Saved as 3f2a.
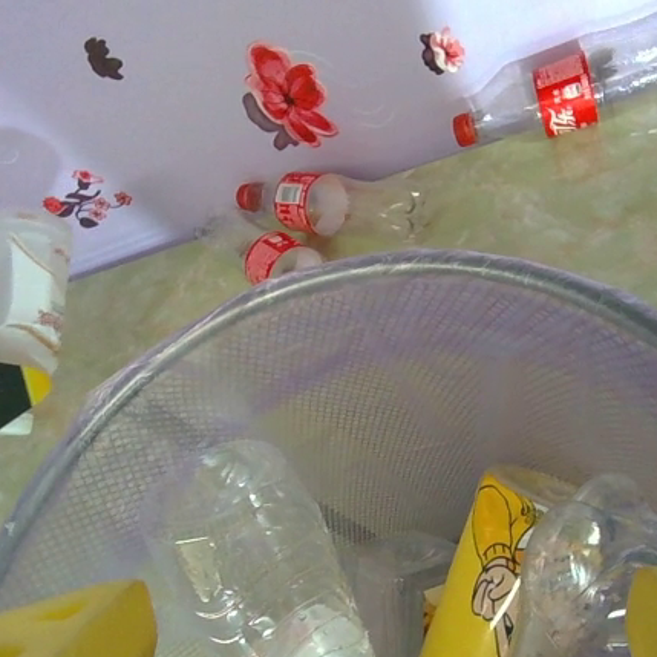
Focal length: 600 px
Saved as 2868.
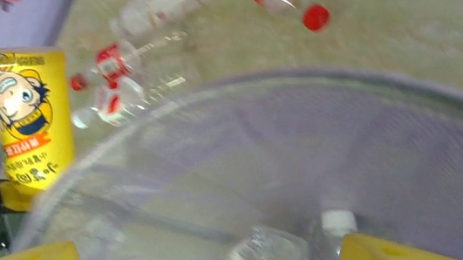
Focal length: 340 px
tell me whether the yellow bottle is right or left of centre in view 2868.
left

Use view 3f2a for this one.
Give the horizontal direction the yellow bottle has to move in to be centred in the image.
left

